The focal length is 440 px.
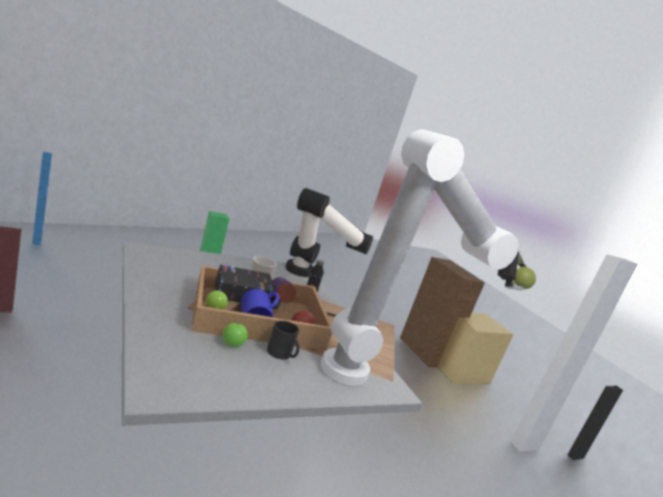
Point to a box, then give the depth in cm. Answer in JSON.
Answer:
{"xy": [241, 282], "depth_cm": 137.8}

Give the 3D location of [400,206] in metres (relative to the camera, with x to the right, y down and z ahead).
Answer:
(0.172, -0.105, 1.102)

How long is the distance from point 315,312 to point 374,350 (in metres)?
0.342

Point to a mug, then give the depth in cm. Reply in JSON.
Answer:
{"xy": [283, 341], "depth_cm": 120.1}

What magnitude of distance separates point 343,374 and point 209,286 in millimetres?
578

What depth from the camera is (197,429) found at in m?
2.151

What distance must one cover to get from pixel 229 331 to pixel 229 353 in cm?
5.7

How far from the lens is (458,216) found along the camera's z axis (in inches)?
45.92

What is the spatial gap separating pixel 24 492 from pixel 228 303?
3.646 ft

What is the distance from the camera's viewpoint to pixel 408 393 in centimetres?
125.0

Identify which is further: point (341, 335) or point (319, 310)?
point (319, 310)

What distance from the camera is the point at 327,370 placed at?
120.5cm

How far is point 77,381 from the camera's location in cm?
220.8

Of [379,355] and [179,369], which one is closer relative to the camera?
[179,369]

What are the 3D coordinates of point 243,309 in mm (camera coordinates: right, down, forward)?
(-259, 180, 1305)

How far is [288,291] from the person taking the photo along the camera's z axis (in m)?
1.395

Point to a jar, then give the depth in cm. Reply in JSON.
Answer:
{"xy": [284, 289], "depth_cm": 139.0}

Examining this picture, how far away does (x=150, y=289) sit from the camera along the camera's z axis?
4.492ft

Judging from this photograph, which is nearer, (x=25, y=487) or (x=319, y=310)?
(x=319, y=310)

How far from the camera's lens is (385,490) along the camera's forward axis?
2147 mm
